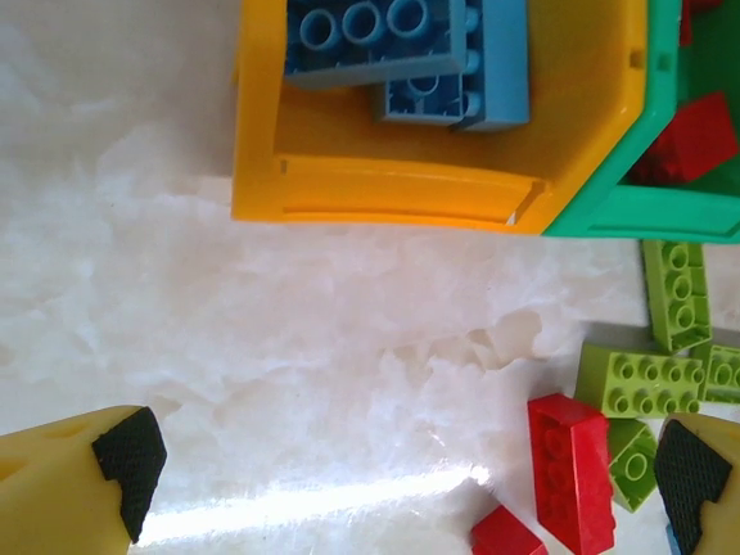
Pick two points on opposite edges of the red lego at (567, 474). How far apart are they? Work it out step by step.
True size ~ 3.7 cm
Endpoints: (533, 477), (609, 472)
Apparent size = sqrt((609 - 533)**2 + (477 - 472)**2) = 76 px
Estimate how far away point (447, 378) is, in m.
0.227
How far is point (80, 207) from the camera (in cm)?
17.1
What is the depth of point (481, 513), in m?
0.236
